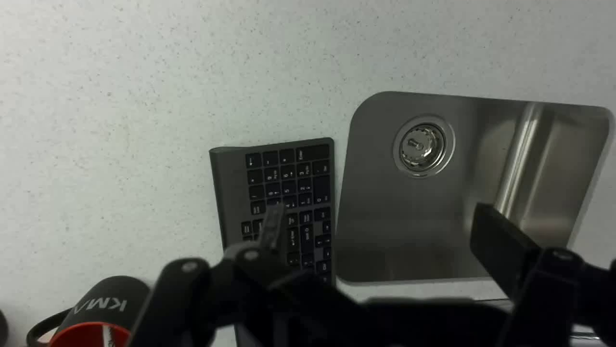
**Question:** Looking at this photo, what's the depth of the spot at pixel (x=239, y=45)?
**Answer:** Roughly 352 mm from the viewpoint.

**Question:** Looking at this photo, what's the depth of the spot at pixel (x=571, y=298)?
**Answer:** Roughly 88 mm from the viewpoint.

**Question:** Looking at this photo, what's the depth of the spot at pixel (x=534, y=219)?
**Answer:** Roughly 486 mm from the viewpoint.

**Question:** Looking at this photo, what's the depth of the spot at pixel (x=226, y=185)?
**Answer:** Roughly 385 mm from the viewpoint.

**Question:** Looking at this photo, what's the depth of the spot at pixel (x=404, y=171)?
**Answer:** Roughly 434 mm from the viewpoint.

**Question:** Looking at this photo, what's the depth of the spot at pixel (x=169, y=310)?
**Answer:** Roughly 90 mm from the viewpoint.

